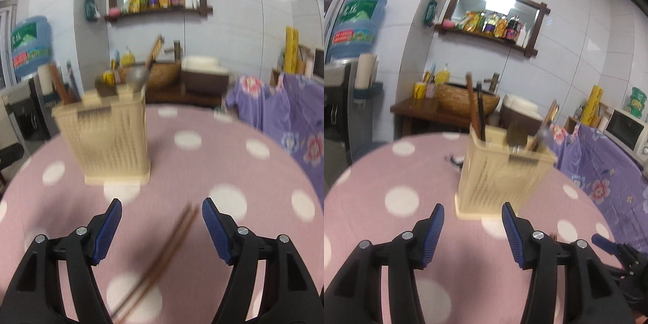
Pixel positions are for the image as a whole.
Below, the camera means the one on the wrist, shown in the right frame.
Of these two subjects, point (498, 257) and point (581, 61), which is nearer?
point (498, 257)

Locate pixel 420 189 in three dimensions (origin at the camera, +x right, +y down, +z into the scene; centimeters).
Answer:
(-13.3, 5.6, 29.0)

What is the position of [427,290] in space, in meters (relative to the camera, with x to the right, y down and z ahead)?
(-0.072, 0.170, 0.137)

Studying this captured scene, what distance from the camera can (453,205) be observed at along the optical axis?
11.25 inches

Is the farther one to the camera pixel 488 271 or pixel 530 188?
pixel 530 188

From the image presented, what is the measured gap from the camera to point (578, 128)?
1.023m

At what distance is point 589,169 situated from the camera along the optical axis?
84.1cm

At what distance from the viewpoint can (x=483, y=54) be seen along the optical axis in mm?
923

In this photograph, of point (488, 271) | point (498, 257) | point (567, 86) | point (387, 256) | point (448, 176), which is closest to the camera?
point (387, 256)

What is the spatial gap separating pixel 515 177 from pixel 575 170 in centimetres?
89.1

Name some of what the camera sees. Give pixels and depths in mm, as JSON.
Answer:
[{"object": "pink dotted worktop", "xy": [373, 199], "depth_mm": 222}, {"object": "cream utensil holder", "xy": [498, 175], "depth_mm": 220}]

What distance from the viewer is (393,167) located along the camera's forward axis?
313 mm

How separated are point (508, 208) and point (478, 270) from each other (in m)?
0.155

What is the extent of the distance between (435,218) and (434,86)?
1029 mm

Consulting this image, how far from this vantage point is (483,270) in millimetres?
191

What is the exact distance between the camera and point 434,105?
0.840m

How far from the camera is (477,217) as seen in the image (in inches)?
10.80

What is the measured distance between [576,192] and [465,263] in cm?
46.5
